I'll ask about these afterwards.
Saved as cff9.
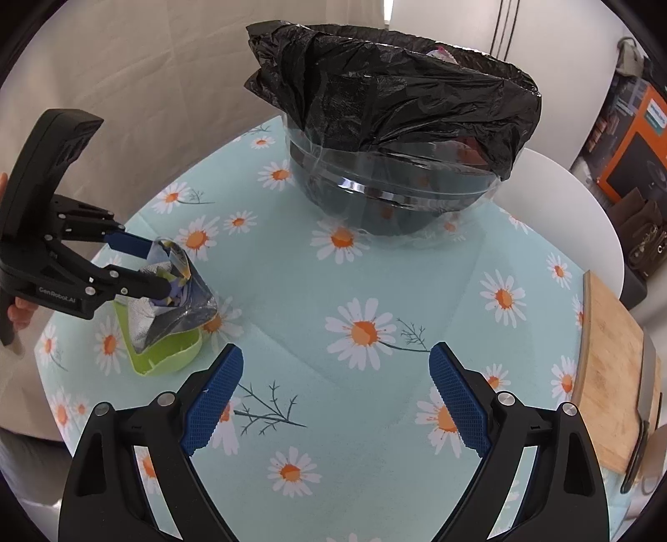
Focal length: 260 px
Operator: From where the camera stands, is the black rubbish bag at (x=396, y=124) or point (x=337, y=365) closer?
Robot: the black rubbish bag at (x=396, y=124)
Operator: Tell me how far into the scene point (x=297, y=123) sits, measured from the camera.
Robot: 160 millimetres
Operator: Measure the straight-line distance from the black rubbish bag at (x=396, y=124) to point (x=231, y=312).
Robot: 192 millimetres
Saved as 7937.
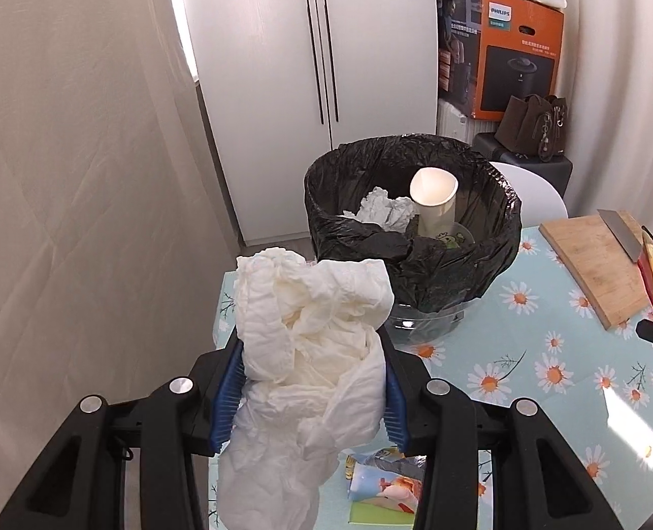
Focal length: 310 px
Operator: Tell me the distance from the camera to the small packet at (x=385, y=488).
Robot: 231 millimetres
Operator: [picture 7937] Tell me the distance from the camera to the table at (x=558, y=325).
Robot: 368 millimetres
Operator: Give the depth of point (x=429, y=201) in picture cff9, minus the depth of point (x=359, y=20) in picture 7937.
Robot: -732 millimetres
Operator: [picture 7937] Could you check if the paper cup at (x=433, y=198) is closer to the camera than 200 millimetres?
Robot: no
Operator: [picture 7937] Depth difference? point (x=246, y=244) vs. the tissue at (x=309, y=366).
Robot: 1535 millimetres
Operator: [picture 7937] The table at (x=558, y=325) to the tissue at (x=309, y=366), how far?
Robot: 450 millimetres
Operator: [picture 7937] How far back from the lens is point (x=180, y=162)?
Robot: 816 millimetres
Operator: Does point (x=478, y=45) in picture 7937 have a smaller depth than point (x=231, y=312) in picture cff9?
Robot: no
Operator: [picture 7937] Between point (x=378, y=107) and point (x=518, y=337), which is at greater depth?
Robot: point (x=378, y=107)
